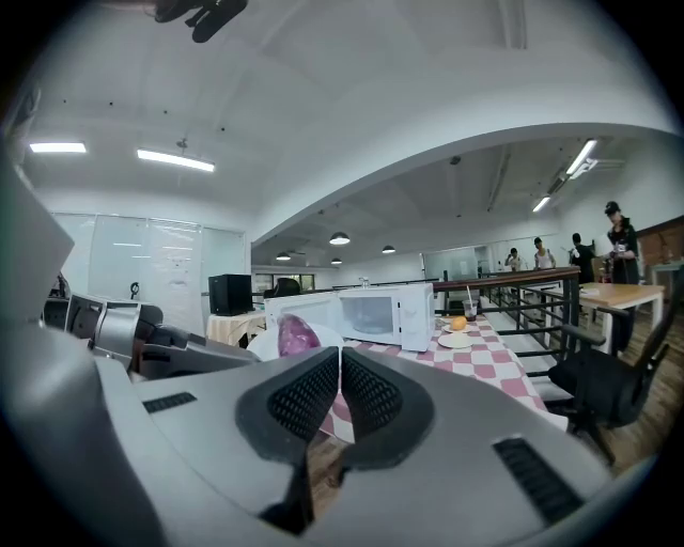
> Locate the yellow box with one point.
I can't find the yellow box in this picture.
> Between the surface at (341, 133) and the eggplant, what's closest to the camera?
The eggplant is closest.
